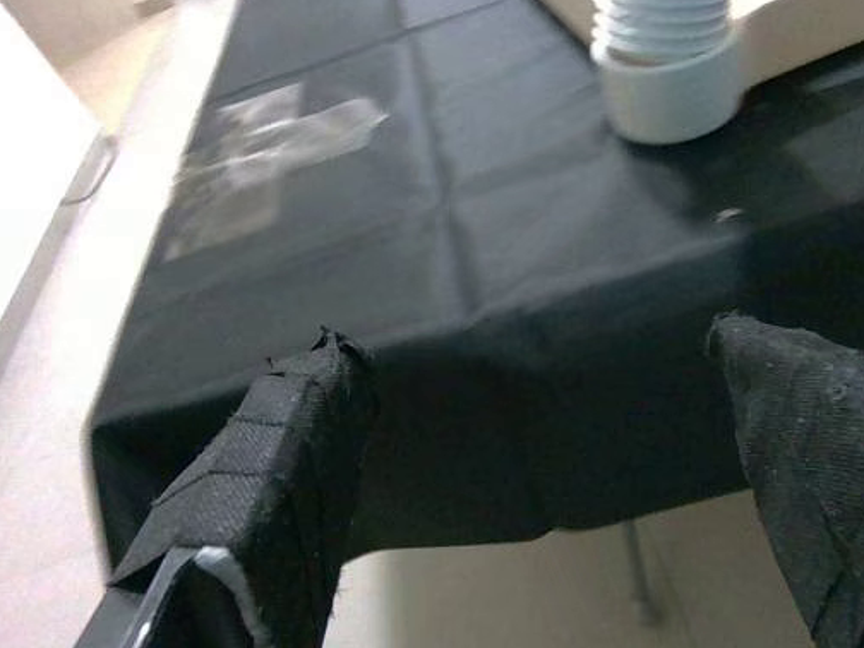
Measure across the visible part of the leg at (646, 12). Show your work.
Physical size ≈ 5.0 cm
Opposite edges: (598, 14), (731, 10)
Size in pixels = sqrt((731 - 598)^2 + (14 - 10)^2) = 133 px
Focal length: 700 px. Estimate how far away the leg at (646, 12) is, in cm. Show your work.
Depth = focal length * physical size / size in pixels = 700 * 5.0 / 133 = 26.3 cm
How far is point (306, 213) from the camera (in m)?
0.332
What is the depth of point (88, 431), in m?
0.265
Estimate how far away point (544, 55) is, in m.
0.382
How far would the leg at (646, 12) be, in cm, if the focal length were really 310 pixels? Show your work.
Depth = focal length * physical size / size in pixels = 310 * 5.0 / 133 = 11.7 cm
